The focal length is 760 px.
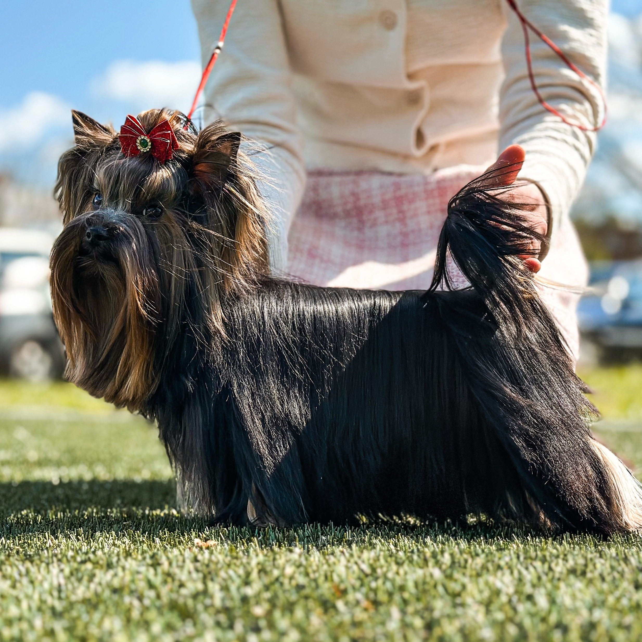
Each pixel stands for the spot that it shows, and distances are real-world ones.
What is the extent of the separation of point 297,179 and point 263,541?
1.23 metres

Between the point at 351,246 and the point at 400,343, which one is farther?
the point at 351,246

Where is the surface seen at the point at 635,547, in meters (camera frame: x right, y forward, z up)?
(0.62, 1.52, -0.45)

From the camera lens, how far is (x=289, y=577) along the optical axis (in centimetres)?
123

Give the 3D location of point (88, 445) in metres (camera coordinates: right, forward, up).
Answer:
(-1.22, 4.02, -0.65)

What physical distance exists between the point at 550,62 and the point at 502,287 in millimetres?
859

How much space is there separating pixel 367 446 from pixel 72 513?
82 centimetres

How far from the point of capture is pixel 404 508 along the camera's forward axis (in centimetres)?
184

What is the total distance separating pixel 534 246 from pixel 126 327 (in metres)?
0.99

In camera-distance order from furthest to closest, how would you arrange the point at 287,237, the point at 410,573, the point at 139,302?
1. the point at 287,237
2. the point at 139,302
3. the point at 410,573

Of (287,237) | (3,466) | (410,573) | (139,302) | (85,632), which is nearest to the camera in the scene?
(85,632)

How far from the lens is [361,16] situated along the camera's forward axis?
8.04 feet

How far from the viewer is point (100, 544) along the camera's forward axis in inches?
60.1

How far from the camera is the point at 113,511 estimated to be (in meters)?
2.06

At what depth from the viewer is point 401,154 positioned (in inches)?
107

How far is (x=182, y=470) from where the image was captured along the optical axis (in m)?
1.84

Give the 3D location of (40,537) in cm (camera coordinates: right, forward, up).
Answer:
(-59, 161, -46)

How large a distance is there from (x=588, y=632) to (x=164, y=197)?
1294 millimetres

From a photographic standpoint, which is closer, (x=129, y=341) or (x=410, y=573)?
(x=410, y=573)

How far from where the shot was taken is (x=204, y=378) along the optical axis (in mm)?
1793

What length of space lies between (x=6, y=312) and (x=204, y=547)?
28.0ft

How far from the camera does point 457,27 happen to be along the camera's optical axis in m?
2.45

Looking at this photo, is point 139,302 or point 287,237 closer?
point 139,302
